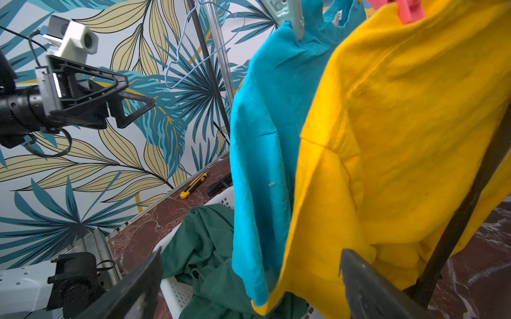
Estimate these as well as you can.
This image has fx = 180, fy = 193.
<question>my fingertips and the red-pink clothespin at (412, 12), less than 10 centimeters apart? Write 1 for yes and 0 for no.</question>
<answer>0</answer>
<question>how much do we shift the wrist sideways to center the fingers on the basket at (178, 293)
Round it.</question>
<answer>14 centimeters left</answer>
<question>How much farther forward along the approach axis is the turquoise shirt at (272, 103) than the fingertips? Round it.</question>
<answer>about 9 centimeters</answer>
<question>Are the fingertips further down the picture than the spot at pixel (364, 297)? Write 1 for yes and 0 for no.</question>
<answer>0</answer>
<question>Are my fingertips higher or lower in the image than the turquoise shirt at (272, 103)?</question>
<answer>lower</answer>
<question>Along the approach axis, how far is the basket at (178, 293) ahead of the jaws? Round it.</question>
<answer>about 13 centimeters</answer>
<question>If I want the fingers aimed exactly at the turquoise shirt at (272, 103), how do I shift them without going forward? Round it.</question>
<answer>2 centimeters right; 6 centimeters up</answer>
